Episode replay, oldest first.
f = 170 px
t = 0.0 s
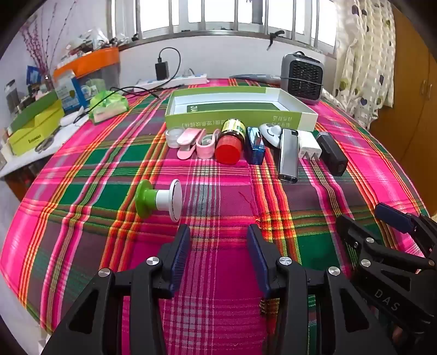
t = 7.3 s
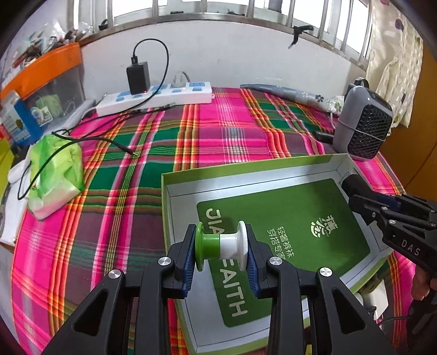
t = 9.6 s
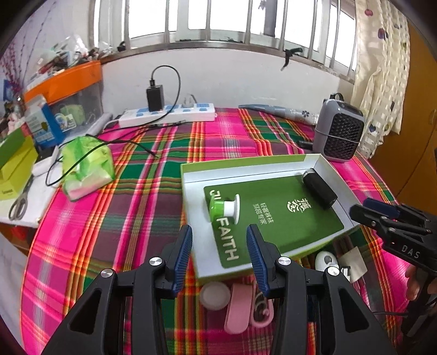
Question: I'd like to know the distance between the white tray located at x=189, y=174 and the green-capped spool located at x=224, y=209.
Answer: 8 centimetres

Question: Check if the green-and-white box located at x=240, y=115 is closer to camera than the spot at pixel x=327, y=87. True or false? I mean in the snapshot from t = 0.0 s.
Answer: true

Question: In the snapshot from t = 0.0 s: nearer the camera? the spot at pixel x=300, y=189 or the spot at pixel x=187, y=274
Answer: the spot at pixel x=187, y=274

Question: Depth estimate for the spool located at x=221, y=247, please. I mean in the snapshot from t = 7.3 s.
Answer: 10 centimetres

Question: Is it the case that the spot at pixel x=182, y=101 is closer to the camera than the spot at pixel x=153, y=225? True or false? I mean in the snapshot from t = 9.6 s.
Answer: false

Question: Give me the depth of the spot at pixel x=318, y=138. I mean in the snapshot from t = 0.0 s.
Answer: 20 centimetres

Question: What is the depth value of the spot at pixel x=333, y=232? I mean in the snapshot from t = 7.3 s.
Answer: 15 centimetres

